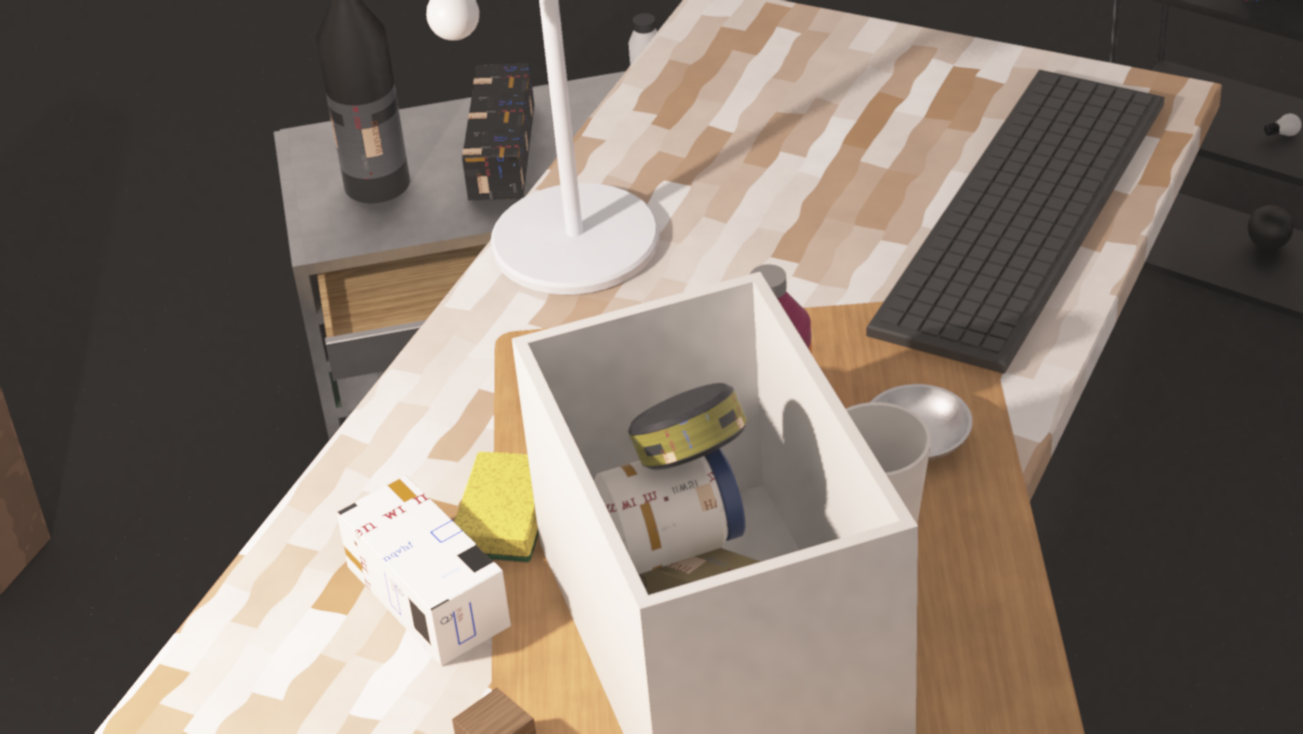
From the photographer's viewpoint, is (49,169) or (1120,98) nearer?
(1120,98)

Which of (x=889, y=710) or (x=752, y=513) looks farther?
(x=752, y=513)

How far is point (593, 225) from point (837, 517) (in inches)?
21.83

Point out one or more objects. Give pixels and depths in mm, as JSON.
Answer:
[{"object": "jar", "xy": [673, 509], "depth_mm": 1753}, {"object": "sponge", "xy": [500, 507], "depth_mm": 1922}]

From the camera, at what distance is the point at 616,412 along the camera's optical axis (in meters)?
1.85

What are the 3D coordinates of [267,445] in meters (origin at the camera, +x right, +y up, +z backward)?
(-0.550, -0.113, -3.390)

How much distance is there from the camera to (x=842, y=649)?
65.35 inches

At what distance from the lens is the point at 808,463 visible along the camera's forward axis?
1801mm

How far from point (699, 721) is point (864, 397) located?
0.46 m

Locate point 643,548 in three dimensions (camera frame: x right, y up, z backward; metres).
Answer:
(-0.006, -0.134, -1.753)

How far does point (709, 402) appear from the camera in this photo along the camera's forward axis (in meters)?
1.72

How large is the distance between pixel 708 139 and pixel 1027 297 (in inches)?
15.84

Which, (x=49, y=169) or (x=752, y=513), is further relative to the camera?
(x=49, y=169)

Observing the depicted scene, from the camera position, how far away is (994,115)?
2.34 meters

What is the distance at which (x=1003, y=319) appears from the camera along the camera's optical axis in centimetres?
207.4

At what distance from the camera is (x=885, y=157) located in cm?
229.5

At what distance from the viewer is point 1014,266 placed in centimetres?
212.9

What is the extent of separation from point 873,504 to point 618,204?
2.169 feet
